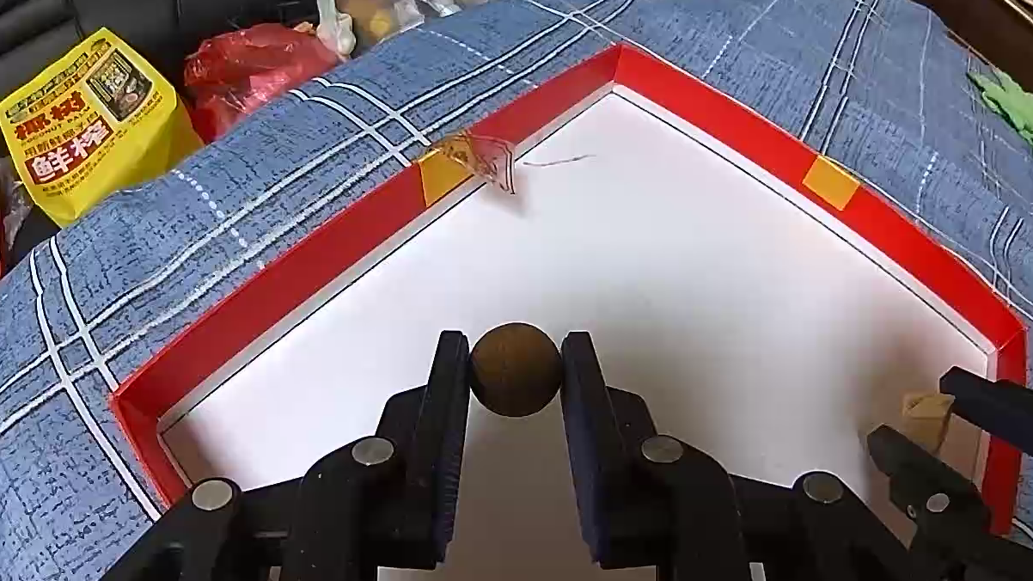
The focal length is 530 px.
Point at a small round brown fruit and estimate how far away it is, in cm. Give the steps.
Location: (516, 370)
Opposite edges: (515, 322), (518, 417)
Span in pixels = √((518 - 515)² + (417 - 322)²) = 95 px
Physical span ≈ 2.1 cm
Depth = focal length × physical span / span in pixels = 530 × 2.1 / 95 = 11.7 cm
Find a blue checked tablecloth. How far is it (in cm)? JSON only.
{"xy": [802, 33], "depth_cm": 35.7}
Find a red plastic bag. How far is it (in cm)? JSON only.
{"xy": [247, 72], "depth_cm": 59.3}
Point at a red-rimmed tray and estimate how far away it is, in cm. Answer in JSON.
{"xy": [716, 119], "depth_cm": 23.7}
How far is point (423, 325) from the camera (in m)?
0.168
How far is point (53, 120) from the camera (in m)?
0.506
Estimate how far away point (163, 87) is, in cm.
51.5
